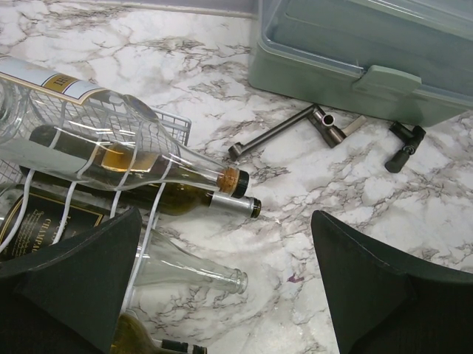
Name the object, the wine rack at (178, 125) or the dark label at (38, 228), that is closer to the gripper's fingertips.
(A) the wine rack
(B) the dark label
(A) the wine rack
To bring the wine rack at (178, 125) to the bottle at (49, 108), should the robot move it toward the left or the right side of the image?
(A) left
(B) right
(A) left
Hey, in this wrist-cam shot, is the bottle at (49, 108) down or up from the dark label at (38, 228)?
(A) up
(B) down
(A) up
